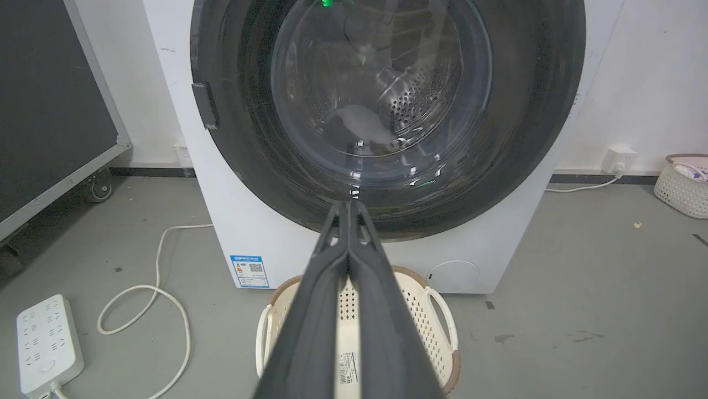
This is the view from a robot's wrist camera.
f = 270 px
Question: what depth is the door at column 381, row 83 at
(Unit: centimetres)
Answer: 41.5

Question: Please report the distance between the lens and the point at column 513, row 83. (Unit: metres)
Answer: 0.341

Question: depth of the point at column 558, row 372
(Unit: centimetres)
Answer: 51.8

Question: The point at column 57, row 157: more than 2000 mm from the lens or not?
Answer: no

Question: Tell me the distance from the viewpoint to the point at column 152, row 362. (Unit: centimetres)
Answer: 53.7

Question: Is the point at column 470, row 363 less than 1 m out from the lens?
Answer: yes

